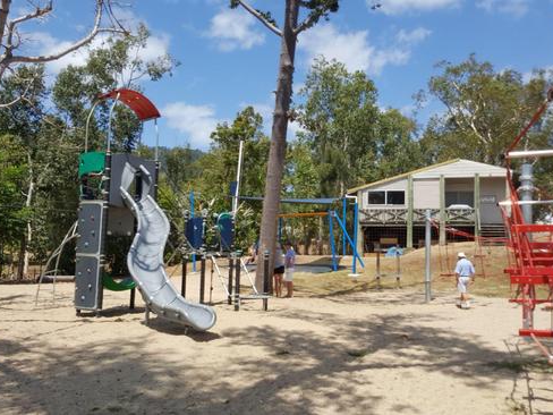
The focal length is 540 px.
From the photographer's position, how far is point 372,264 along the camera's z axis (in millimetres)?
21867

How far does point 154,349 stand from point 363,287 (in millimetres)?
10002

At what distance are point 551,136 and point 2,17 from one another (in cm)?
3902

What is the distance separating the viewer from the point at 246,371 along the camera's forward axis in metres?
5.95

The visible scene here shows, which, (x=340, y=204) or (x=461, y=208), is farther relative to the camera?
(x=340, y=204)

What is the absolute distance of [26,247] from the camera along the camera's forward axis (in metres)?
20.7

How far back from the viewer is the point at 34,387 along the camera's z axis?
523 cm

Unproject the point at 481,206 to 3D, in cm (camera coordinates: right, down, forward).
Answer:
(1182, -3, 3049)

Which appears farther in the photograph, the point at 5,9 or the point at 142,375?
the point at 5,9

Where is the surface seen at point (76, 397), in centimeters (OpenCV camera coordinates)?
(-181, 172, 493)

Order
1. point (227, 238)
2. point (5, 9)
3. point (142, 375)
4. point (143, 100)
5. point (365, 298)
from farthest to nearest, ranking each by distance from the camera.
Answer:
point (227, 238)
point (365, 298)
point (143, 100)
point (5, 9)
point (142, 375)

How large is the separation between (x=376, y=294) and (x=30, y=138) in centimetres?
1824

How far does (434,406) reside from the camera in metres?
4.83

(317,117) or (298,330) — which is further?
(317,117)

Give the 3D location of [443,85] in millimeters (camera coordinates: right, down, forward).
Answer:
(12981, -9454, 41078)

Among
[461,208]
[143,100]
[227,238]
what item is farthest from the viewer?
[461,208]

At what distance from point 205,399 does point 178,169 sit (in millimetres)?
40060

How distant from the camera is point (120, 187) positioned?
9991mm

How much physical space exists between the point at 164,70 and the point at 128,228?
745 inches

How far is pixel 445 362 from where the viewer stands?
6.60 m

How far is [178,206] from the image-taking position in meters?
24.3

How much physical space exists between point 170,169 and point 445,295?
32.8 meters

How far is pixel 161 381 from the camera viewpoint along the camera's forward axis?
5.46 metres
